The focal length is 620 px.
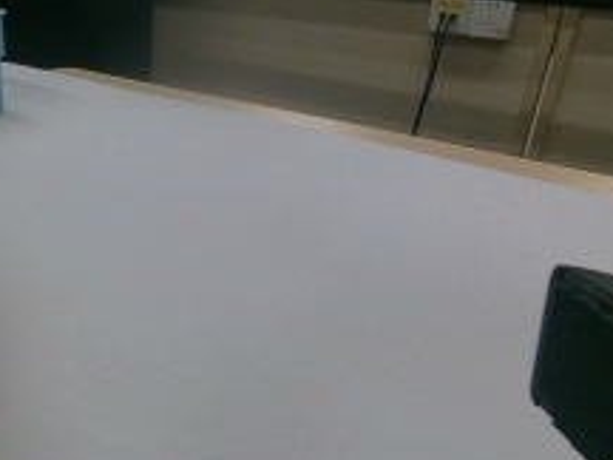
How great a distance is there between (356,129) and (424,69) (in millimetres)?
985

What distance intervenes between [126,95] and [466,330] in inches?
15.77

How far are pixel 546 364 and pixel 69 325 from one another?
0.199 metres

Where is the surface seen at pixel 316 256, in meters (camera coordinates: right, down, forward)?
(0.004, 0.014, 0.319)

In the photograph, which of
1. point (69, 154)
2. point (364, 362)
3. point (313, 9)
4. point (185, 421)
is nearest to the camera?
point (185, 421)

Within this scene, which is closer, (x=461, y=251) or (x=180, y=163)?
(x=461, y=251)

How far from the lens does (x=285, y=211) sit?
14.34 inches

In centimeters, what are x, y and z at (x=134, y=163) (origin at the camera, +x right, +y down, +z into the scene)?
(-11.7, -4.6, 41.1)

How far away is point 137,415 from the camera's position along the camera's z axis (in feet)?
0.672

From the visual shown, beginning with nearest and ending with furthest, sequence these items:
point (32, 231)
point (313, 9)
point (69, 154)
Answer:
1. point (32, 231)
2. point (69, 154)
3. point (313, 9)

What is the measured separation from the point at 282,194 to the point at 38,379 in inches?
8.03

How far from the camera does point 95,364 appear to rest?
8.87 inches

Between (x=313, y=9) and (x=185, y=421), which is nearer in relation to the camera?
(x=185, y=421)

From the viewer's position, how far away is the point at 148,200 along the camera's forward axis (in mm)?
361

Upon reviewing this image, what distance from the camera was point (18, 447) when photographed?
0.185m

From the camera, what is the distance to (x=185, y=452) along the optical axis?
0.194 m

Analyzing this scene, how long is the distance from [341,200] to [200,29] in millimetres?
1418

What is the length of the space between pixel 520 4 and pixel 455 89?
0.691 feet

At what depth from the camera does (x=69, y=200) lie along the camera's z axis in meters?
0.351

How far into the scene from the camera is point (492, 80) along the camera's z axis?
146.6 cm

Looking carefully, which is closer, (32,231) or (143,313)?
(143,313)

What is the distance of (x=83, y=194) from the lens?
0.358 m

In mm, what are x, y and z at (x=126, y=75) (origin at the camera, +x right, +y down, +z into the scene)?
(-421, -364, 1405)
